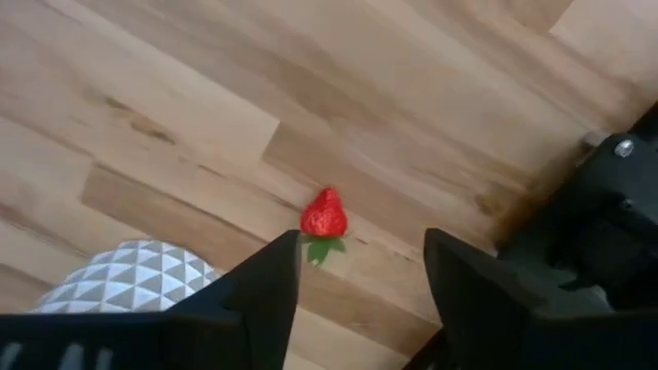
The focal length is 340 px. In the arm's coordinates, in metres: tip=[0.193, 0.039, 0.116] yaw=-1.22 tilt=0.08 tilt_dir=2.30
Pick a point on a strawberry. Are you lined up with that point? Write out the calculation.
Strawberry: at (324, 215)
Where the gripper would land: (366, 139)
Error right in the image ~ -0.027 m
Error up in the image ~ -0.047 m
Image right, in the arm's axes = (cos(yaw), sin(yaw)) = (cos(-1.22), sin(-1.22)) = (0.344, -0.939)
Image up, in the arm's axes = (-sin(yaw), cos(yaw)) = (0.939, 0.344)
Move = error right * image right + error up * image up = -0.027 * (0.344, -0.939) + (-0.047) * (0.939, 0.344) = (-0.053, 0.009) m
Goal = tip + move = (0.193, 0.039) + (-0.053, 0.009) = (0.140, 0.048) m
Distance to move = sqrt((-0.053)**2 + 0.009**2) = 0.054 m
Lined up (within 0.02 m)? 0.054 >= 0.02, so no
